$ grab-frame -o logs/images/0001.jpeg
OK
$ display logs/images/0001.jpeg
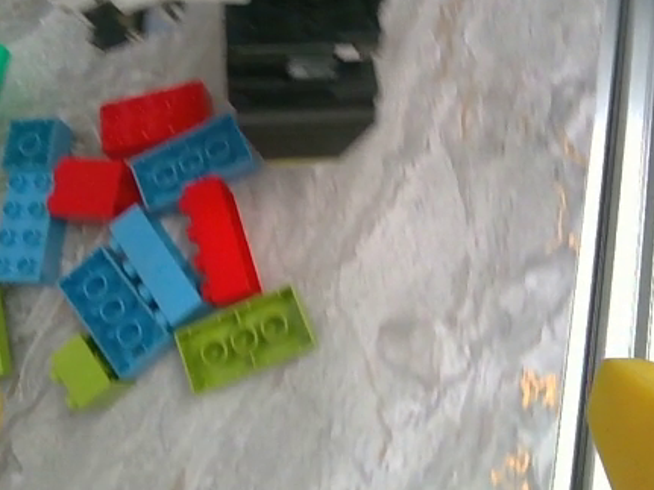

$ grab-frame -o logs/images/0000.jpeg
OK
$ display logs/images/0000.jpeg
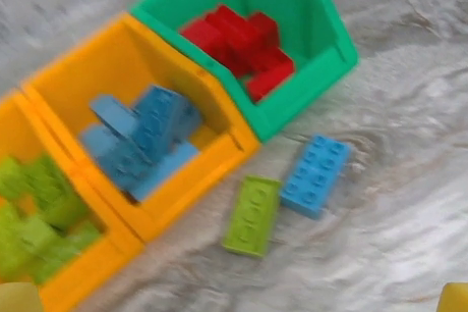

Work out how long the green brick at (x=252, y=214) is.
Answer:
0.065 metres
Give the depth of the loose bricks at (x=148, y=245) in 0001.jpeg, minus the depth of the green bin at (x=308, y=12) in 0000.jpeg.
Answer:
-0.050 metres
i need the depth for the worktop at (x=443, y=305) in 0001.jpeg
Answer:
0.296 metres
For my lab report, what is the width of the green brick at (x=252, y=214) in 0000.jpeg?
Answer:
0.034 metres
